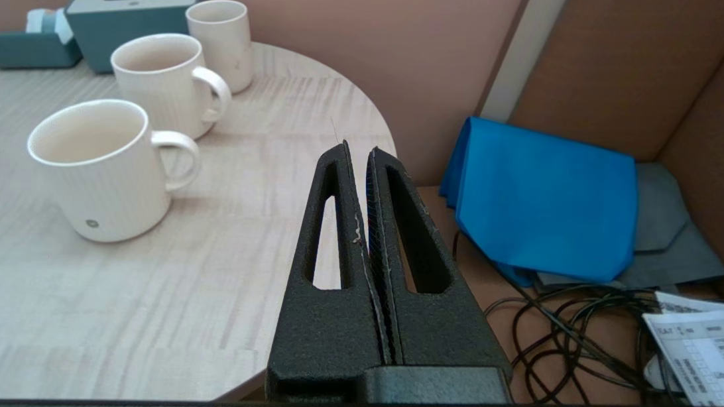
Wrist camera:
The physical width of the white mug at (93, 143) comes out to 10 cm.
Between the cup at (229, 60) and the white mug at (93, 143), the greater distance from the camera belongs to the cup.
